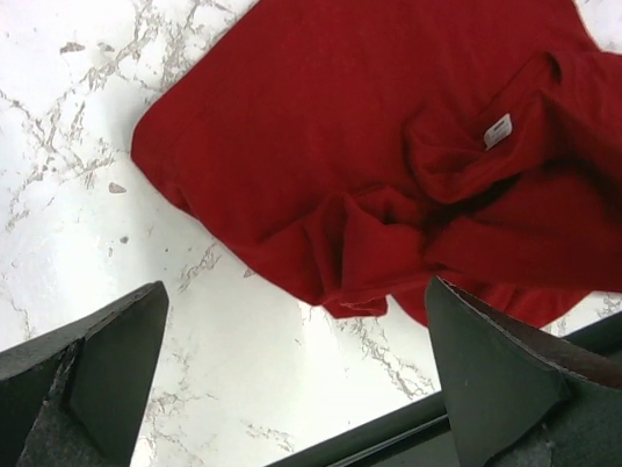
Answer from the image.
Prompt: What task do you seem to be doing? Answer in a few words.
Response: Probably folding or picking up fabric

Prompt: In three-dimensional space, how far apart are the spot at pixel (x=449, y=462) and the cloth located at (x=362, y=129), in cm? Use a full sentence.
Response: Measured in 3D, the distance from the spot at pixel (x=449, y=462) to the cloth located at (x=362, y=129) is 27.6 cm.

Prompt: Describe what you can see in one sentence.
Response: A rumpled red cloth with a small white tag lies on a white, marble-patterned surface, with two dark gripper fingers at the lower edges of the view.

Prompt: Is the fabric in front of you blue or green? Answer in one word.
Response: Red

